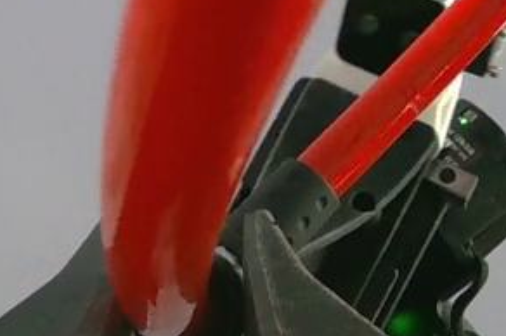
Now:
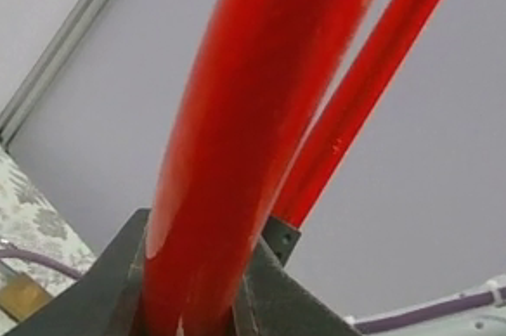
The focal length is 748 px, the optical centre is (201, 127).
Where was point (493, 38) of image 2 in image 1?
hidden
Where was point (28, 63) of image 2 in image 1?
out of view
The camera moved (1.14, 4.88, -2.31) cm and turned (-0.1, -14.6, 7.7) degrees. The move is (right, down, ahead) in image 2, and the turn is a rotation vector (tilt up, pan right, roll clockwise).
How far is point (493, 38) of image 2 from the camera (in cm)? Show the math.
In image 1: hidden, so can't triangulate
Depth: about 84.7 cm
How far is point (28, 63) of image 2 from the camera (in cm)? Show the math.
In image 1: out of view, so can't triangulate
Depth: about 109.3 cm
